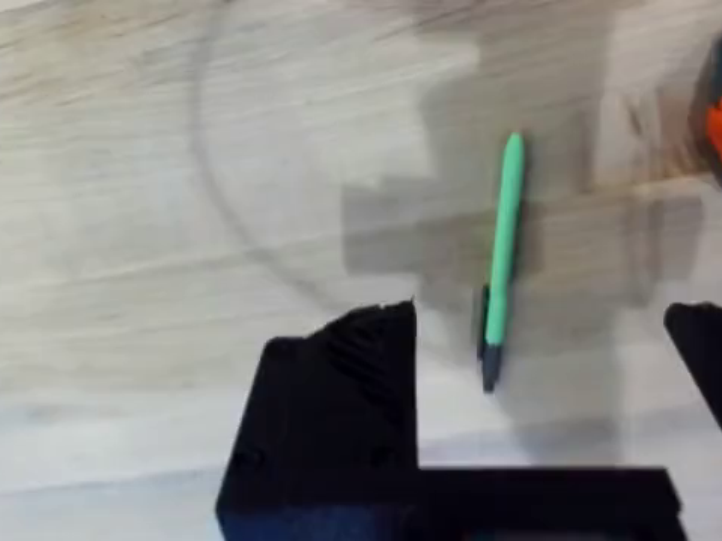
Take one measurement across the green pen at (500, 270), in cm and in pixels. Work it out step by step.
Real size ~ 14.4 cm
Edge pixels: (484, 387), (519, 133)
Size in pixels = sqrt((519 - 484)**2 + (387 - 133)**2) = 256 px
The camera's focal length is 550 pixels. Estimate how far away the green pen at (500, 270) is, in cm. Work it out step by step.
Distance = focal length * real size / size in pixels = 550 * 14.4 / 256 = 30.9 cm
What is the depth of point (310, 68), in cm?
26.7
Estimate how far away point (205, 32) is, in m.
0.264
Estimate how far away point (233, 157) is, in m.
0.285
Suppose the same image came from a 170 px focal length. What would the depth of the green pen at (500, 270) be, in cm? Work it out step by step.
Distance = focal length * real size / size in pixels = 170 * 14.4 / 256 = 9.6 cm
